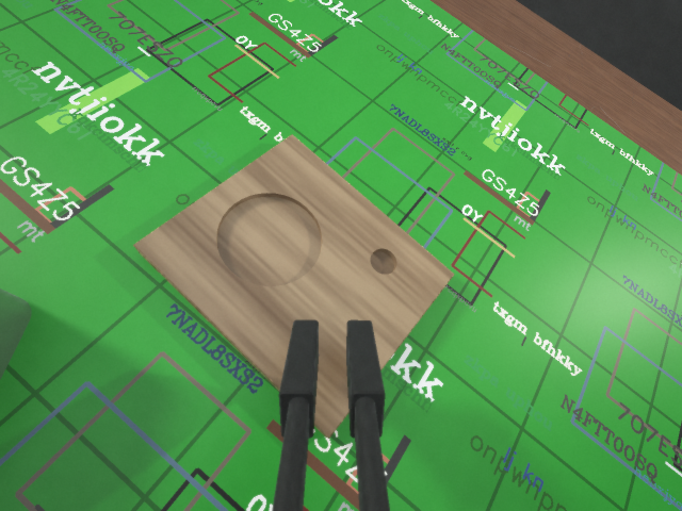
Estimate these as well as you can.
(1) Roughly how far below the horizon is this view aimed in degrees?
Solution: 64
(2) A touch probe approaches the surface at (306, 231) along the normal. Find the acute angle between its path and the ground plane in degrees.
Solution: 90
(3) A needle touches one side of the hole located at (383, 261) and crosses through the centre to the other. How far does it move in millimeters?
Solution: 13
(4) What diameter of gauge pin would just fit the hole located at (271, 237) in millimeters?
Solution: 48
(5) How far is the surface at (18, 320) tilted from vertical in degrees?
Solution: 0
